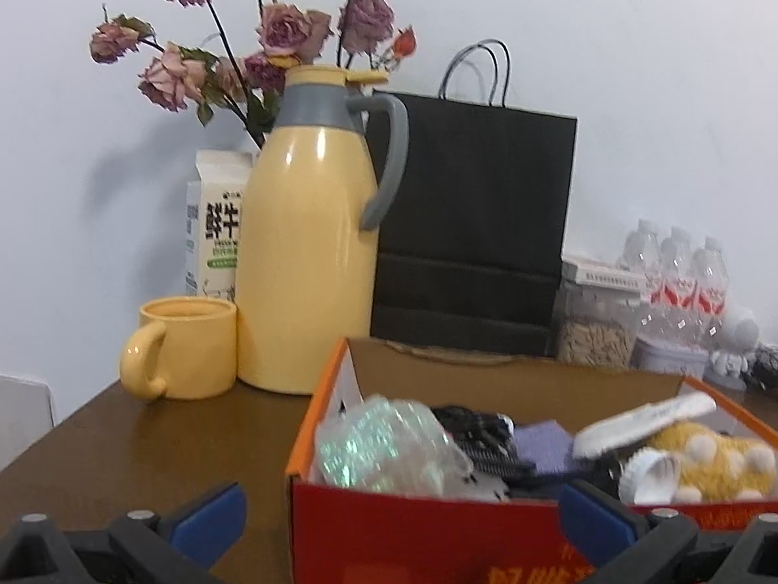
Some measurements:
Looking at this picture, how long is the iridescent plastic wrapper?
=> Probably 65mm.
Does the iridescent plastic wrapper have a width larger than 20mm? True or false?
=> true
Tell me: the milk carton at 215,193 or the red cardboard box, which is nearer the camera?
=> I'd say the red cardboard box.
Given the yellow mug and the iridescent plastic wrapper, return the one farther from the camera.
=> My answer is the yellow mug.
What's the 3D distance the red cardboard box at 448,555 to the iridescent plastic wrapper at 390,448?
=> My estimate is 53mm.
